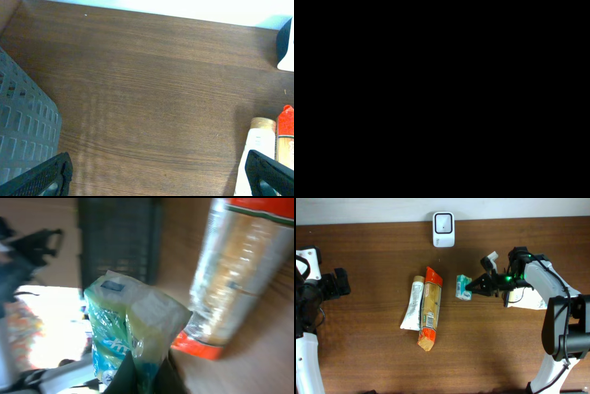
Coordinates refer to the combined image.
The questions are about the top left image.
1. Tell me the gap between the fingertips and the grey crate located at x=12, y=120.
0.249 meters
